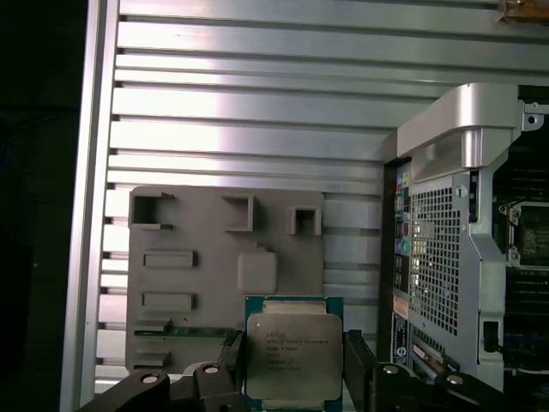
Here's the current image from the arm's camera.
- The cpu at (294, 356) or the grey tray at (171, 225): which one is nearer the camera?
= cpu
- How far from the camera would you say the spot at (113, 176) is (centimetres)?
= 39.0
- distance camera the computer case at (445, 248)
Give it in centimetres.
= 26.8
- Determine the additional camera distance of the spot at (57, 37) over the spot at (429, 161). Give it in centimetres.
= 92.7
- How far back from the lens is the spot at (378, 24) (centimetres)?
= 39.8
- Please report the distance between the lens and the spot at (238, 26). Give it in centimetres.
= 39.7
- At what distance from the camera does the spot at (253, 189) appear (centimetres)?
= 38.7
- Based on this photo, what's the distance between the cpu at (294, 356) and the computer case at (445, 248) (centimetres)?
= 17.6
